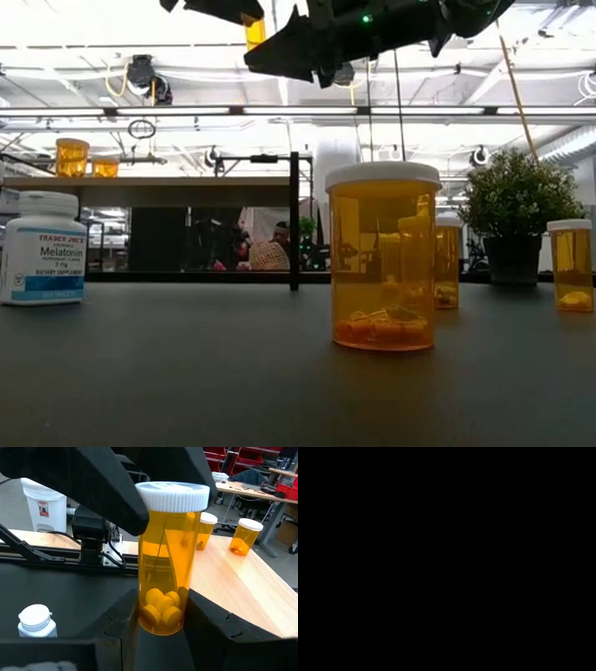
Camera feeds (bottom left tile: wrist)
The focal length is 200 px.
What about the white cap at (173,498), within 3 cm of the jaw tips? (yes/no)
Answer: no
